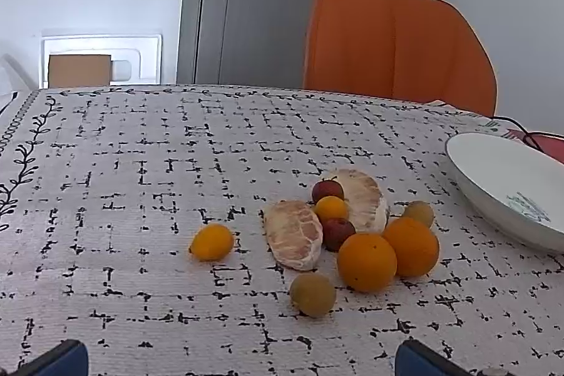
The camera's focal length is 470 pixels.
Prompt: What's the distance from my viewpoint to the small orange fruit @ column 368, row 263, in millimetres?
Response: 286 mm

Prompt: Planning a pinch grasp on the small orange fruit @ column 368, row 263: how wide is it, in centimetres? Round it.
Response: 4 cm

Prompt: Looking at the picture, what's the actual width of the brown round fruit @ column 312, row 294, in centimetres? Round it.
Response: 3 cm

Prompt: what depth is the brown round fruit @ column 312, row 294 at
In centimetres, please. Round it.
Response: 27 cm

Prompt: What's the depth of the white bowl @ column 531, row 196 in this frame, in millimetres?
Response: 446 mm

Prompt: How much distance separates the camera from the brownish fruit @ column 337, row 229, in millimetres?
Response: 326 mm

